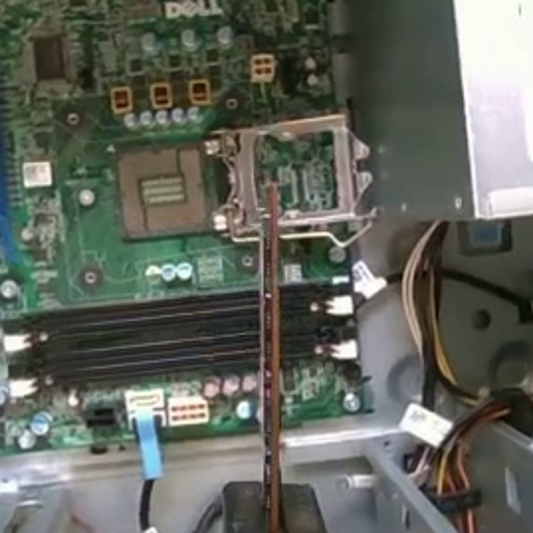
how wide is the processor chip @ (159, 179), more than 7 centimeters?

No.

